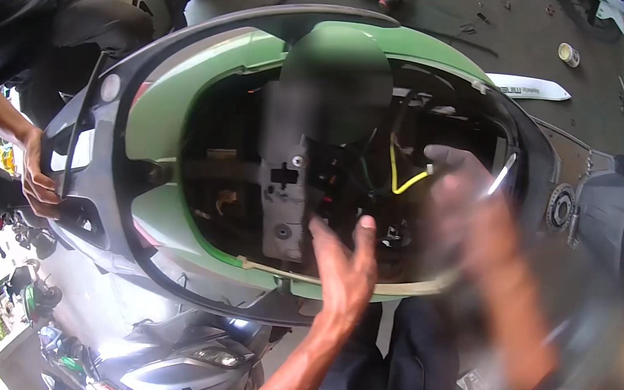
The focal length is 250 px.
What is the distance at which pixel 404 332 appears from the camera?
1.732 ft

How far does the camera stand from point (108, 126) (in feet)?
0.651

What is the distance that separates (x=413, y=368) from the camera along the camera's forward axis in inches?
15.55

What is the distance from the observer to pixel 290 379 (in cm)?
24.3

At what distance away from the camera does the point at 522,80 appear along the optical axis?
76.4cm

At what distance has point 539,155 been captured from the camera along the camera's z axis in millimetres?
345

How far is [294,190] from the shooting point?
0.288 metres

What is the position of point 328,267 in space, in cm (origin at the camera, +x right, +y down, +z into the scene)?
(1.8, 7.9, 26.8)

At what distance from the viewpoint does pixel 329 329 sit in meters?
0.255

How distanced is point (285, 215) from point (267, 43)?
8.31 inches

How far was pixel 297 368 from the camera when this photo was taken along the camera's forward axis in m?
0.249

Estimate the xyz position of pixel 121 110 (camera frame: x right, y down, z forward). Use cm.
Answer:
(-19.6, -9.5, 19.9)

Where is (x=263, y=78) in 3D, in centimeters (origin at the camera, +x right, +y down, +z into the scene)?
(-5.6, -13.9, 27.4)
